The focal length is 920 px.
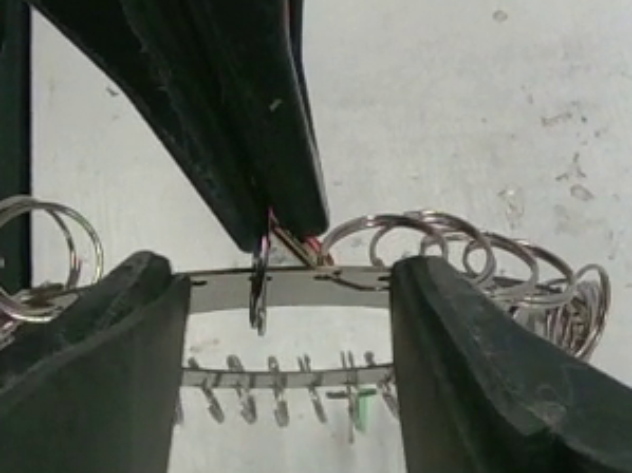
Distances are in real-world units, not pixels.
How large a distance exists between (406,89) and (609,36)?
0.106m

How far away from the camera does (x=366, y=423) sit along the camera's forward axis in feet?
1.322

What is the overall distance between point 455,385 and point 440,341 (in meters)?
0.011

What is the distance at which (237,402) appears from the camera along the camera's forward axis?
16.06 inches

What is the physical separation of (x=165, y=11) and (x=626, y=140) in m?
0.368

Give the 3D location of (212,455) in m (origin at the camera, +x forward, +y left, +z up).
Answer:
(0.401, 0.044, -0.093)

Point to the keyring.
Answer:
[227,281]

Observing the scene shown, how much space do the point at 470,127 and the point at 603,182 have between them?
2.64 inches

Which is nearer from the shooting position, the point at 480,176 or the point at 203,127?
the point at 203,127

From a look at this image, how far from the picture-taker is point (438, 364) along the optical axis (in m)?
0.100

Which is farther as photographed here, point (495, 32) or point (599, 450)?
point (495, 32)

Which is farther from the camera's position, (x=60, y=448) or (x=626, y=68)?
(x=626, y=68)

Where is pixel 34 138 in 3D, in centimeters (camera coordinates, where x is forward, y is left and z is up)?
(44.7, 13.8, 4.9)

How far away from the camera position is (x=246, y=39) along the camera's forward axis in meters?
0.111

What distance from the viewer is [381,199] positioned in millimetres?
433

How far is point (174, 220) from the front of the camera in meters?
0.433

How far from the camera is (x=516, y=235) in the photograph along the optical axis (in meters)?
0.426

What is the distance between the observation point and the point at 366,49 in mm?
457
